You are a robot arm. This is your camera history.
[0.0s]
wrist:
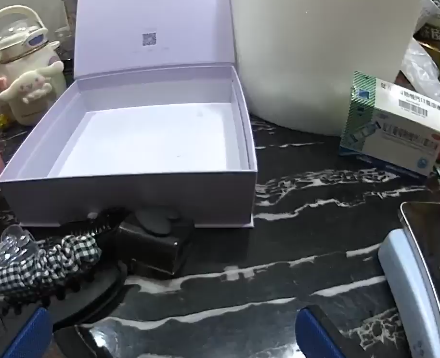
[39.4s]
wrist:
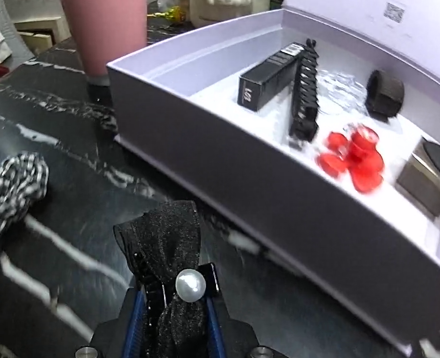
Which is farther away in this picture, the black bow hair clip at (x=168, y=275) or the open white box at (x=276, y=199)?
The open white box sits farther back.
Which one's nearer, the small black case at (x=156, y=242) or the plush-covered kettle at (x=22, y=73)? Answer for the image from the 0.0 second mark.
The small black case sits closer.
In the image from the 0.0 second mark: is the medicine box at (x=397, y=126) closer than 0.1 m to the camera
no
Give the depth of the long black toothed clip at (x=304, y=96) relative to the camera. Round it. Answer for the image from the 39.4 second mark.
It's about 0.19 m away.
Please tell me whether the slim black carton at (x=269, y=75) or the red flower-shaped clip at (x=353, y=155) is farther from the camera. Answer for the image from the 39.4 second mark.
It's the slim black carton.
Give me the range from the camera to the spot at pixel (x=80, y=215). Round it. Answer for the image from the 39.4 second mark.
Close to 0.15 m.
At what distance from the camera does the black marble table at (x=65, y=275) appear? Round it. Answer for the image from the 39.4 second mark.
Around 0.13 m.
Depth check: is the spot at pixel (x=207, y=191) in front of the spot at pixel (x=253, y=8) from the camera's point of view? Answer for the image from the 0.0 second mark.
yes
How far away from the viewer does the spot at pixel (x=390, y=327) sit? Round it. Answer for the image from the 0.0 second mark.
0.17 m from the camera.
